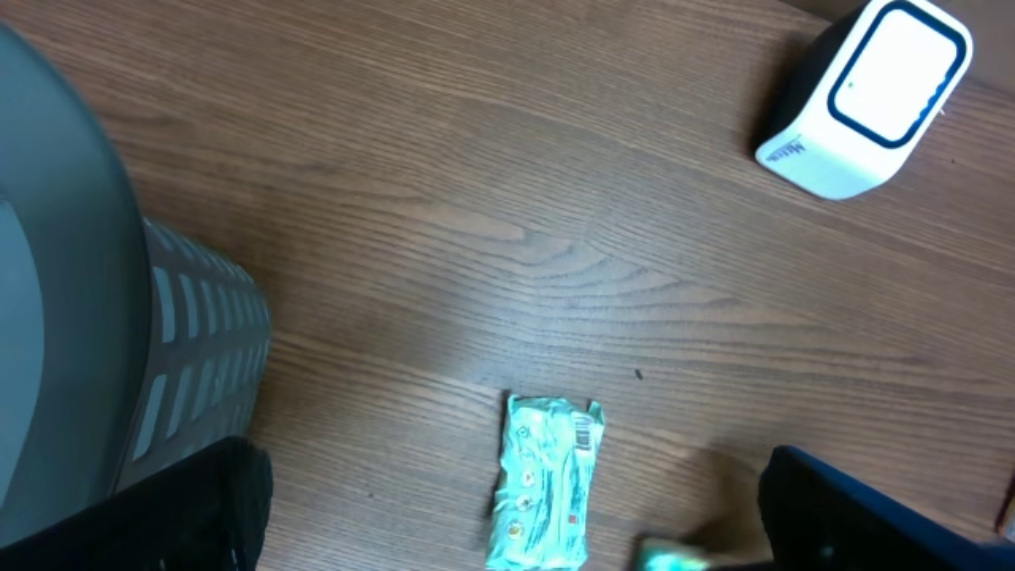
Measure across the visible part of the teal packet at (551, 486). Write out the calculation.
Real size: about 6.5 cm
Opposite edges: (499, 480), (589, 491)
Size in pixels = sqrt((589 - 499)^2 + (491 - 480)^2) = 91 px
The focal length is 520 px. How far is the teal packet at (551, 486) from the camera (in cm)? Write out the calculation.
Depth = focal length * real size / size in pixels = 520 * 6.5 / 91 = 37.1 cm
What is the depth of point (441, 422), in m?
0.383
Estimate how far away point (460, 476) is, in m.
0.383
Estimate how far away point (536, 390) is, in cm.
39.4
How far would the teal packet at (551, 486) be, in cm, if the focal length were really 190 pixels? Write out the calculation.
Depth = focal length * real size / size in pixels = 190 * 6.5 / 91 = 13.6 cm
